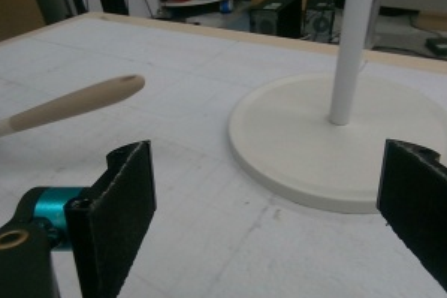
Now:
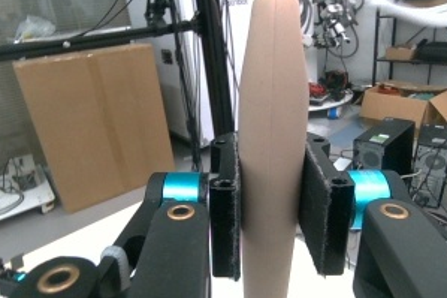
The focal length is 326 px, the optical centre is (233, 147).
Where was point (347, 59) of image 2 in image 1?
out of view
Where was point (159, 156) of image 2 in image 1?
hidden
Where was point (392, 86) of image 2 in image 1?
out of view
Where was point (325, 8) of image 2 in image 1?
out of view
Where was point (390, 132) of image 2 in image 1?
[282, 1]
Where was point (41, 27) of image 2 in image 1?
out of view
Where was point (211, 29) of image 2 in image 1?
out of view
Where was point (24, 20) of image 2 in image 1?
out of view
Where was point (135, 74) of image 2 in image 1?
out of view
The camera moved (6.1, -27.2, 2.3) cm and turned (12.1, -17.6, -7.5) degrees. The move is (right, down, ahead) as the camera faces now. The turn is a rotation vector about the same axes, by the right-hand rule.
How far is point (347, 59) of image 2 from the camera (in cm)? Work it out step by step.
Match in image 1: out of view, so can't triangulate
Depth ≈ 342.7 cm
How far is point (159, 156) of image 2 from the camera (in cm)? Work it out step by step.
Match in image 1: hidden, so can't triangulate
Depth ≈ 222.2 cm
